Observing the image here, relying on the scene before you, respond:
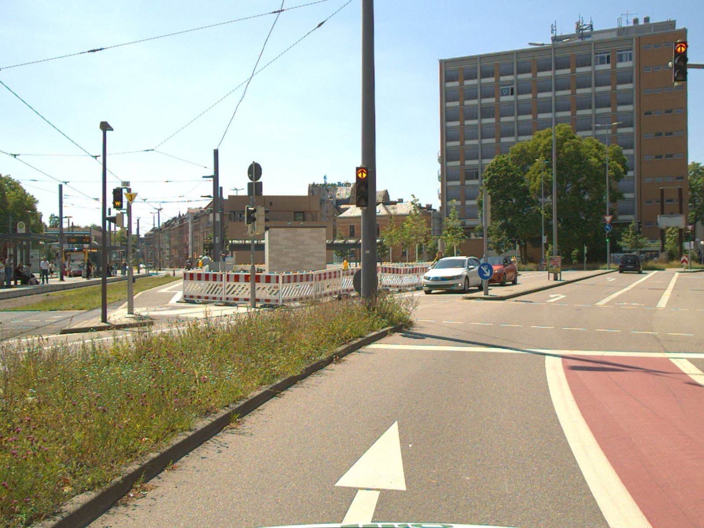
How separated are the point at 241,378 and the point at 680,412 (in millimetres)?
4542

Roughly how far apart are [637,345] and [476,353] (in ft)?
10.7

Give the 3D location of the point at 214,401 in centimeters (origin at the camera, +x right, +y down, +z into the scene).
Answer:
(-113, 106, 581)

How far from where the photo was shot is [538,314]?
18.6 meters

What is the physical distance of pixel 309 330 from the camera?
9997mm

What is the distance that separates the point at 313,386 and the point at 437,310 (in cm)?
1172

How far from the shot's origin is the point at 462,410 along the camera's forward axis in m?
7.27

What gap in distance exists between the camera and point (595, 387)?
8550 mm

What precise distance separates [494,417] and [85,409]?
371cm

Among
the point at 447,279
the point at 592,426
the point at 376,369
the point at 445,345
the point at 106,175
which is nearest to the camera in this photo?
the point at 592,426

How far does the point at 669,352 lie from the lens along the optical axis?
1169 centimetres

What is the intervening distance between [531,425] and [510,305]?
15313 mm

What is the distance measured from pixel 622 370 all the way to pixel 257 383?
5.21 m

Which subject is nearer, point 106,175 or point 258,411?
point 258,411

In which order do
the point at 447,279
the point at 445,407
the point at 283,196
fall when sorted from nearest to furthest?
the point at 445,407
the point at 447,279
the point at 283,196

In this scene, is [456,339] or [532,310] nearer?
[456,339]

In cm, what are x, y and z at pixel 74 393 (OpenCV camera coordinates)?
(-233, 103, 598)

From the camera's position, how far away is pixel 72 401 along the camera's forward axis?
585 cm

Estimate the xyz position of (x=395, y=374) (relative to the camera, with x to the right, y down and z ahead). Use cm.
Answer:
(57, 139, 936)

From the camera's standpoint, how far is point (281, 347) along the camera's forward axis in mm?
9443

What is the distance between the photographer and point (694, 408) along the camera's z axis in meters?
7.40

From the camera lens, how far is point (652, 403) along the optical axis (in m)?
7.65
